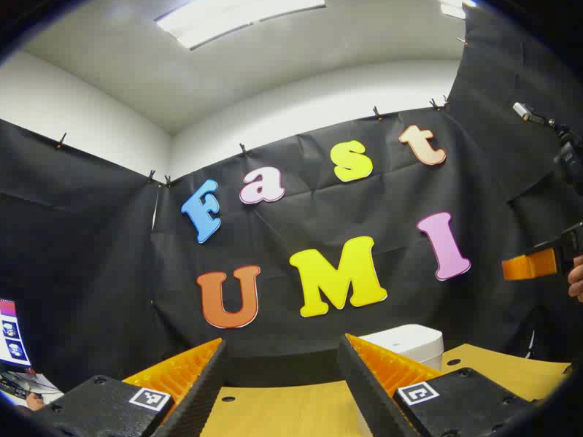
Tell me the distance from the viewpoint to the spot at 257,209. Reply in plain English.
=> About 40.1 inches from the camera.
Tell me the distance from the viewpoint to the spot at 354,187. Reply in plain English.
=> About 37.5 inches from the camera.
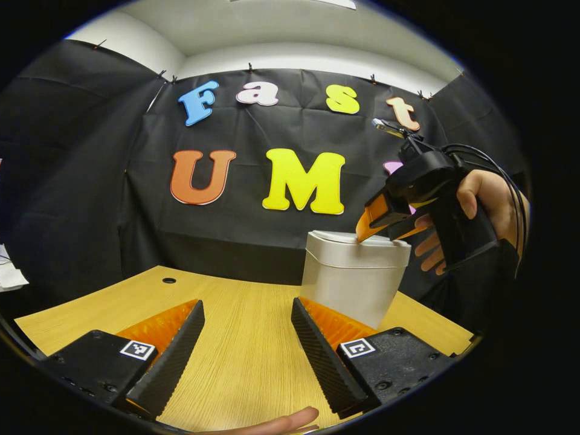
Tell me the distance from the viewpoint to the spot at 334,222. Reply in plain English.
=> About 29.9 inches from the camera.
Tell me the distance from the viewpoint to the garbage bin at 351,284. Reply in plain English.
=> About 11.4 inches from the camera.
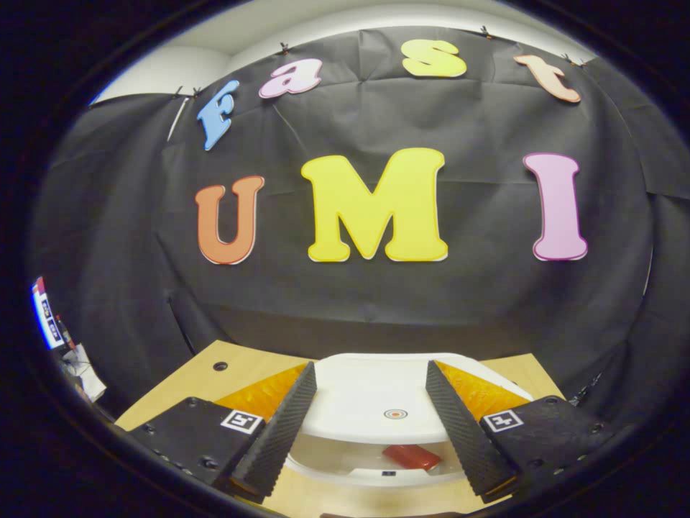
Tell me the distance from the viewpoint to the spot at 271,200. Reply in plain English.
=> About 23.9 inches from the camera.
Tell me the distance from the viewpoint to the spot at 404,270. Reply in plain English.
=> About 21.0 inches from the camera.
